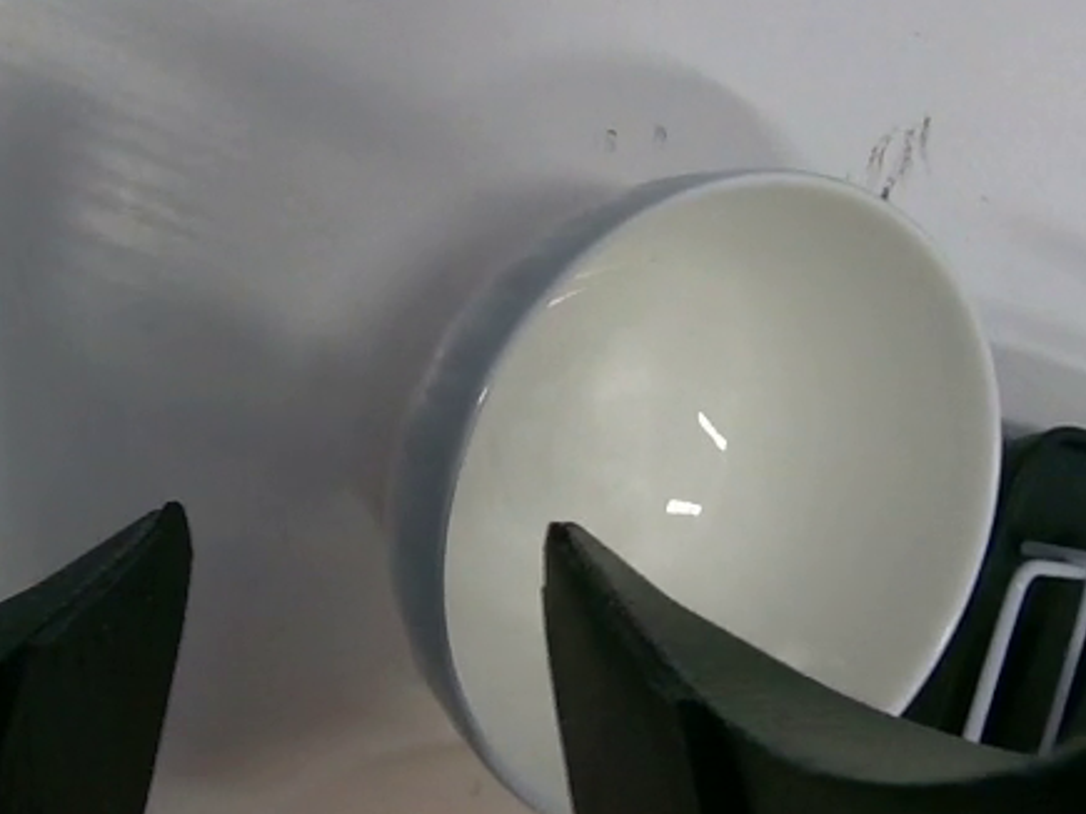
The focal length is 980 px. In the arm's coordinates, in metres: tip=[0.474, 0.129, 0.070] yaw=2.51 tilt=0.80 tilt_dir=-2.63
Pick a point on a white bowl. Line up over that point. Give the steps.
White bowl: pixel (732, 373)
Going straight down, the gripper lands at: (273, 467)
Offset right in the image ≈ 0.097 m
Offset up in the image ≈ 0.019 m
Image right, in the arm's axes = (cos(yaw), sin(yaw)) = (cos(2.51), sin(2.51)) = (-0.807, 0.590)
Image up, in the arm's axes = (-sin(yaw), cos(yaw)) = (-0.590, -0.807)
Move = offset right × image right + offset up × image up = 0.097 × (-0.807, 0.590) + 0.019 × (-0.590, -0.807) = (-0.089, 0.042) m
Target = tip + move = (0.474, 0.129) + (-0.089, 0.042) = (0.385, 0.171) m
Distance to move = √((-0.089)² + 0.042²) = 0.098 m
Lined up before the move (within 0.02 m)? 0.098 ≥ 0.02, so no
